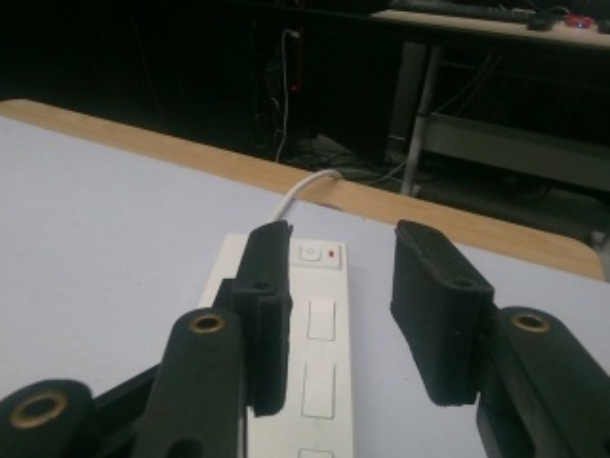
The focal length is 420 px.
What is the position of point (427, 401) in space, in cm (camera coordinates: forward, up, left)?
(21.8, -9.0, -6.4)

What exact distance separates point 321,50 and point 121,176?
5.947 feet

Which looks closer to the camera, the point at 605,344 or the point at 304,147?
the point at 605,344

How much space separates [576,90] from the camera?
60.97 inches

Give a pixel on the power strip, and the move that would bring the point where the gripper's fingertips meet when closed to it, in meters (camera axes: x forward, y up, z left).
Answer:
[313,334], offset (0.104, -0.049, 0.002)

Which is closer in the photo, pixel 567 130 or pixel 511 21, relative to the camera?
pixel 511 21

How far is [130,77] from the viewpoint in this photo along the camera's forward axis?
1.45 metres

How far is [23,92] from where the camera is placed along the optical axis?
1207 millimetres

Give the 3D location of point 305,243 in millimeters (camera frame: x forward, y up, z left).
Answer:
(282, -10, -1)

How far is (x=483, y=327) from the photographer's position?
2.88 inches

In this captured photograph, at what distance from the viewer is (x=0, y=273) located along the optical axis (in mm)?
272

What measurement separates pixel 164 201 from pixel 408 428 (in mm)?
269

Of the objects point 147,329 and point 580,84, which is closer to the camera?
point 147,329

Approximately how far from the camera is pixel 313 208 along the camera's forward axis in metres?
0.37

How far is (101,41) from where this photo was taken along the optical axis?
4.401ft

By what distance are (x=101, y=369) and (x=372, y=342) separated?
0.499ft

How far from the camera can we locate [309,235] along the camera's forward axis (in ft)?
1.11

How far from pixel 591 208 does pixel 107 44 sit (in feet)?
6.64
